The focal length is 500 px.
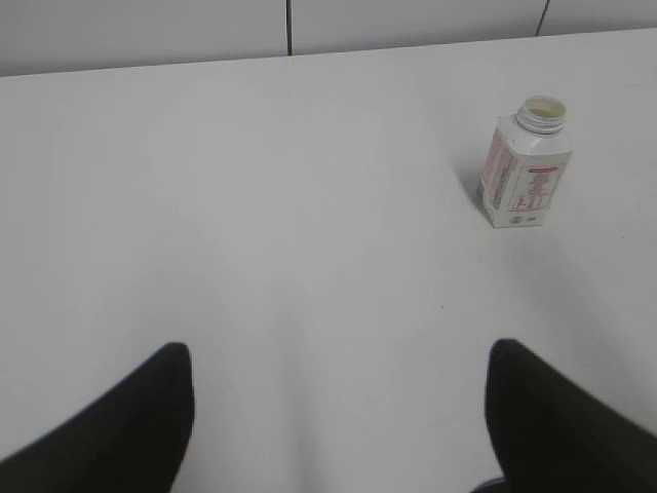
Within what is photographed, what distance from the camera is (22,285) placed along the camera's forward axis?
39.1 cm

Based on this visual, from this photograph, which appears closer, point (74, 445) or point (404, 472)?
point (74, 445)

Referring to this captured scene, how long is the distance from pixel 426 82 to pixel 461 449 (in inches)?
16.65

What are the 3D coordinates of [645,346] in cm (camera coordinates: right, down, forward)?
(21.2, 7.8, 34.1)

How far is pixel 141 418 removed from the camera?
0.091 m

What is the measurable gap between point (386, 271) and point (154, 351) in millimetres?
177

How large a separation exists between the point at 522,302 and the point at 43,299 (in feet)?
1.160

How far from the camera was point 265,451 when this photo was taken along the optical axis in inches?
11.81

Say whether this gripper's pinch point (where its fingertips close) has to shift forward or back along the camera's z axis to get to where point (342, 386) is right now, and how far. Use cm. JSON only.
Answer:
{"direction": "forward", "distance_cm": 20.6}

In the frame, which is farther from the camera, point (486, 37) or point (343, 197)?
point (486, 37)

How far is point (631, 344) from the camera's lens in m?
0.342

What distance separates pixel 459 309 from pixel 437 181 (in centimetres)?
14.3

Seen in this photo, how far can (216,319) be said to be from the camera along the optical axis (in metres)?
0.364

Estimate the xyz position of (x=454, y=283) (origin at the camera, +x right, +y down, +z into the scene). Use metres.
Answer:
(0.095, 0.041, 0.382)

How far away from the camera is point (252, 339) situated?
35.2 cm

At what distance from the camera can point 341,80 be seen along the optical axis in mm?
603

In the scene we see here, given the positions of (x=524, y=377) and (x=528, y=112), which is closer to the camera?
(x=524, y=377)

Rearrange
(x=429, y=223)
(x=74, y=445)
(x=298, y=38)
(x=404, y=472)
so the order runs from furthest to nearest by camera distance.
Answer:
(x=298, y=38) > (x=429, y=223) > (x=404, y=472) > (x=74, y=445)

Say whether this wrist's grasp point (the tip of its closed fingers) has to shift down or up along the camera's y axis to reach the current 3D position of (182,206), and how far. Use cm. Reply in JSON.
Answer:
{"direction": "up", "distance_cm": 5.6}

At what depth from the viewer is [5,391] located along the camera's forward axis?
32.9 cm

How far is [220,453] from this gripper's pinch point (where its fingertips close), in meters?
0.216

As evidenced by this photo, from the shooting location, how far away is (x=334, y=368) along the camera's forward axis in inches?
13.18

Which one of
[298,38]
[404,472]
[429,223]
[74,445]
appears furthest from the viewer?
[298,38]

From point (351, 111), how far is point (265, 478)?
0.383 meters

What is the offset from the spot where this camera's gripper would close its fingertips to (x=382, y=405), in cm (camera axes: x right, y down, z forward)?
(3.1, 7.4, 19.7)

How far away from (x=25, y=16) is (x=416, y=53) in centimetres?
46.9

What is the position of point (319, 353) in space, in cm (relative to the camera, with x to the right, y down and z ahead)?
(-0.6, 8.4, 34.3)
